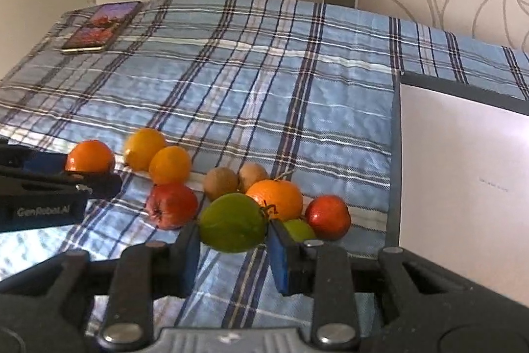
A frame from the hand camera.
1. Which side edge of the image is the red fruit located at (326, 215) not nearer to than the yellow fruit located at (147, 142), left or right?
left
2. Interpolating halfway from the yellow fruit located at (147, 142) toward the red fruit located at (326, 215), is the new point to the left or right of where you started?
right
